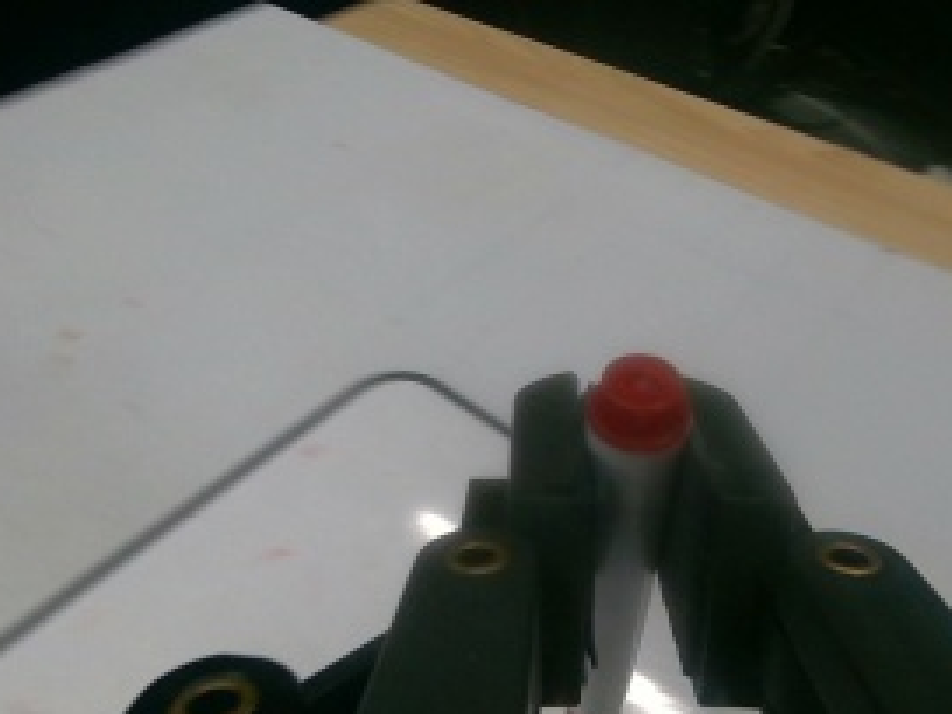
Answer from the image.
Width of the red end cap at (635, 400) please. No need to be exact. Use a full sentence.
To grasp the red end cap at (635, 400), the gripper must open about 1 centimeter.
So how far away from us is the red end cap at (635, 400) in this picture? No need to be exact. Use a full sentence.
From where the picture was taken, the red end cap at (635, 400) is about 8 centimeters away.
